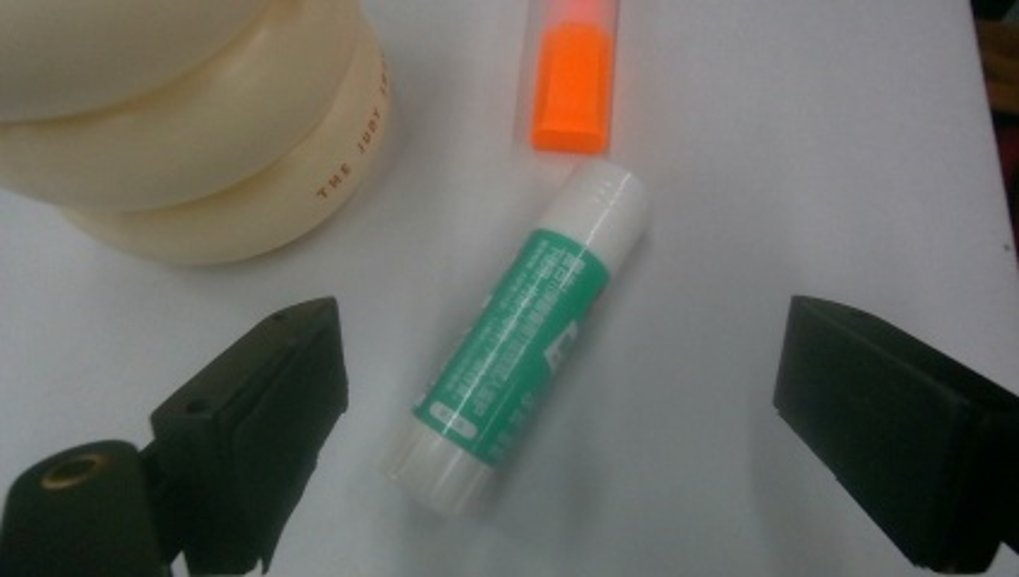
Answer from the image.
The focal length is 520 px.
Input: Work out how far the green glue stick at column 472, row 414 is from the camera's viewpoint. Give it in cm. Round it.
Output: 12 cm.
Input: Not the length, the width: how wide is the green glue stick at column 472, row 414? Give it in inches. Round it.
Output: 1 in.
